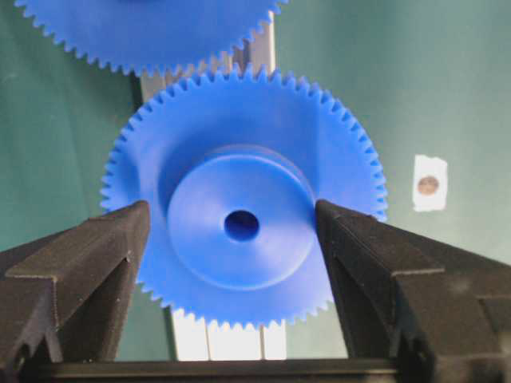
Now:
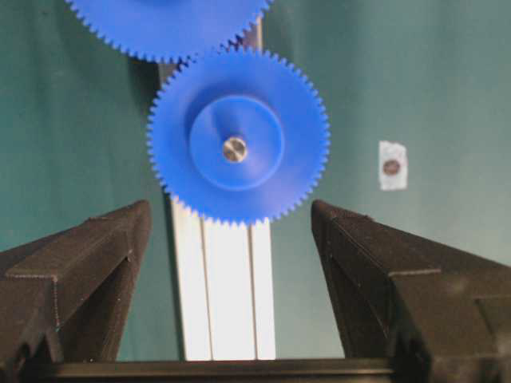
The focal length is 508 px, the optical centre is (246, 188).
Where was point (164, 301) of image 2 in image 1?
[159, 337]
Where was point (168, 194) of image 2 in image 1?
hidden
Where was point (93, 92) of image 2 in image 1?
[58, 101]
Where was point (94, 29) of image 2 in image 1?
[49, 32]
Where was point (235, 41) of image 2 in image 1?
[241, 49]
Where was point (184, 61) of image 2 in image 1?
[173, 75]
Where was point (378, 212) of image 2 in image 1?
hidden
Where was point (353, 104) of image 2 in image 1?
[385, 112]
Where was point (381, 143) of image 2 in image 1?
[417, 157]
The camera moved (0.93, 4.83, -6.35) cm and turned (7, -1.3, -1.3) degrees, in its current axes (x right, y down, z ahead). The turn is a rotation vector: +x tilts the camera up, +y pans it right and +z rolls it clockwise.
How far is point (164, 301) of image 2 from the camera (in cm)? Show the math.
Match in image 1: (159, 337)
Lens distortion: small
With the camera's turn undone = (159, 337) rotated by (-7, 1.3, 1.3) degrees = (163, 405)
Disparity in y = 405 - 301 = 104 px
Pixels from centre = 405 - 188 = 217 px
Depth = (focal length · move down - pixels from centre · move ahead) / disparity = (508 · 4.83 - 217 · (-6.35)) / 104 = (2453.64 - (-1377.95)) / 104 = 3831.59 / 104 = 36.8 cm
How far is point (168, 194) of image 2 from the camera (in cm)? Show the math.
Match in image 1: hidden, so can't triangulate
Depth by eye ≈ 34.8 cm
